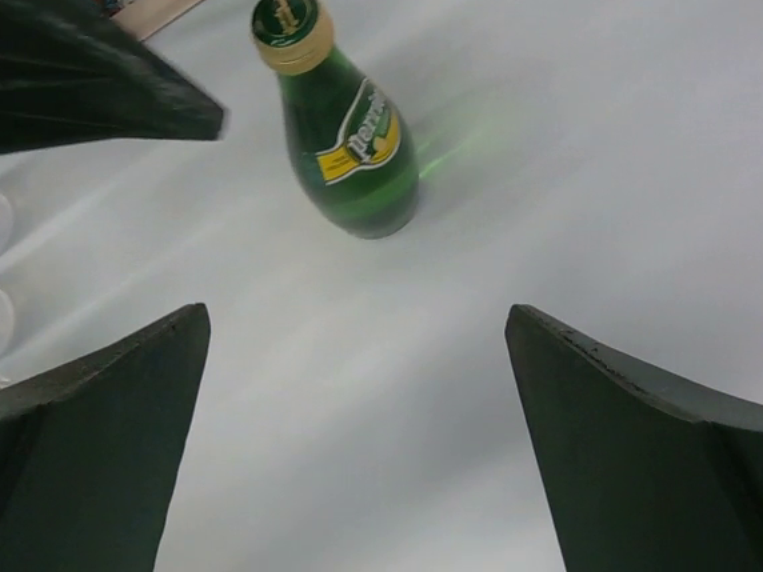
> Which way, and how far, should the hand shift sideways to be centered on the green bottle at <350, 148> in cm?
0.4 to the left
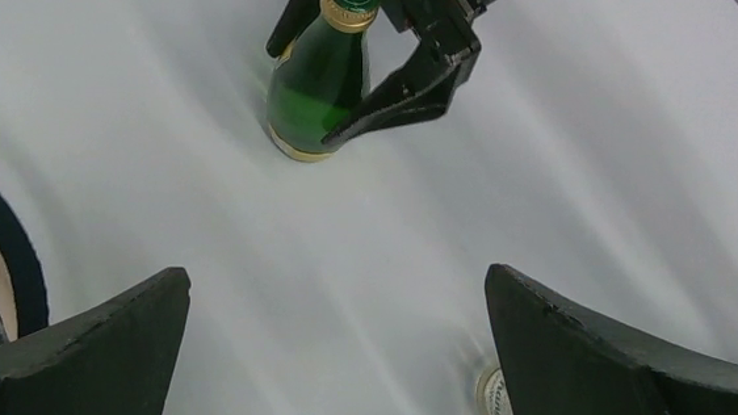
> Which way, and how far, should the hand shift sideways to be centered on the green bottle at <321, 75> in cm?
0.9 to the left
